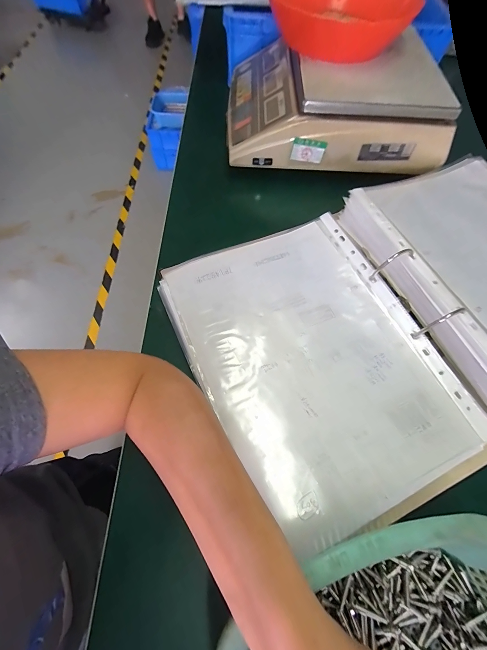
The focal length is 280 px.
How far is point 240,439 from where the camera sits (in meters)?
0.252

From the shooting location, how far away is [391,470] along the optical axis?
247 millimetres

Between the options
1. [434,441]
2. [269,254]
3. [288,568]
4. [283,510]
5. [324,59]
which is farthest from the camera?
[324,59]

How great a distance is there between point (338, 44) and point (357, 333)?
1.306ft

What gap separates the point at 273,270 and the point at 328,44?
33.2cm

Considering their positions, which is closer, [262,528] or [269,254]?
[262,528]

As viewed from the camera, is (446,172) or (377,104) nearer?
(377,104)

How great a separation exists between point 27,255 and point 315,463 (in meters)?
1.469

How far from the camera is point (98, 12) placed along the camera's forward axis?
5.881 feet

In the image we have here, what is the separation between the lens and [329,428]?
0.263 m

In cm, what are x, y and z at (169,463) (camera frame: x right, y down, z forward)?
(-5.1, 9.6, 19.2)

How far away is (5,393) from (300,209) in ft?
1.497

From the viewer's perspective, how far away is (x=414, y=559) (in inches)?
8.71

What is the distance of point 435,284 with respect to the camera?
11.82 inches

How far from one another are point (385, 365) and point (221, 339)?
6.87 inches

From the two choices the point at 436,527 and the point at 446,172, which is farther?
the point at 446,172

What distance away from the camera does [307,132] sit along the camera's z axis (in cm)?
37.7

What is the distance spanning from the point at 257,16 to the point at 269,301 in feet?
1.621

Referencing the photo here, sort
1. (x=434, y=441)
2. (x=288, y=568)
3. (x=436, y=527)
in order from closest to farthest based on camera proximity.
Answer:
(x=288, y=568) < (x=436, y=527) < (x=434, y=441)

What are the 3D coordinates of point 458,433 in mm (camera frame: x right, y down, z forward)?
(201, 102, 260)

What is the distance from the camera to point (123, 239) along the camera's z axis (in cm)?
127.1

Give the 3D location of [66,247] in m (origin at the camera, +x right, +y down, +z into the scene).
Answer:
(-0.790, -0.344, 1.236)

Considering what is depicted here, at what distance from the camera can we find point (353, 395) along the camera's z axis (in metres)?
0.279
